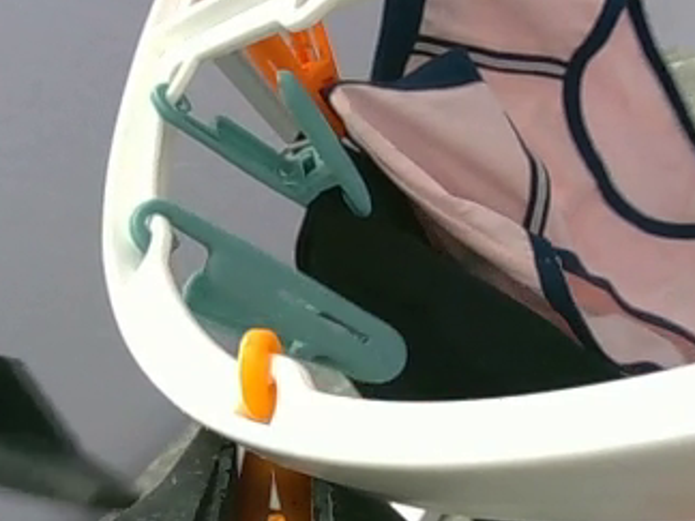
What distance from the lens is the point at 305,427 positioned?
0.360ft

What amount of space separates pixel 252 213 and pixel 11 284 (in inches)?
9.20

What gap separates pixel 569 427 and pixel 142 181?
0.119m

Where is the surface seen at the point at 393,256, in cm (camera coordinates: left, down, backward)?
(-1.1, -0.1, -20.9)

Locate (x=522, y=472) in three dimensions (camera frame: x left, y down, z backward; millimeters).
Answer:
(-19, 23, -92)

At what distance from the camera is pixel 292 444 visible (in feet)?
0.356

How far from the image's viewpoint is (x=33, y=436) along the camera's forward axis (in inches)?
8.02

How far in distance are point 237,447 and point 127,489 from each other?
0.231ft

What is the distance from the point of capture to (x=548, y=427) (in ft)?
0.297

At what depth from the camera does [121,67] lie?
693mm

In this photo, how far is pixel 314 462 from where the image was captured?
10.7 cm

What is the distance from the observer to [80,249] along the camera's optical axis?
724mm

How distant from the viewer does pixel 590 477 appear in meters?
0.090

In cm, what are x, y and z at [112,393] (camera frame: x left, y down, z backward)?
(22.2, 12.6, -78.1)

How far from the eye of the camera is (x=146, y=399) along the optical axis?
800 millimetres
